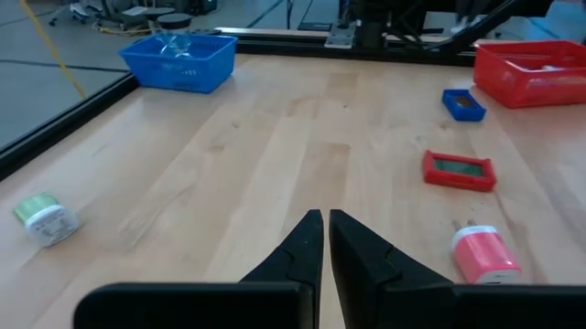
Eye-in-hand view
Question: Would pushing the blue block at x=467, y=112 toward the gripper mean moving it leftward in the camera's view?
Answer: Yes

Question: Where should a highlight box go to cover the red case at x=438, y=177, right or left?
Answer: Right

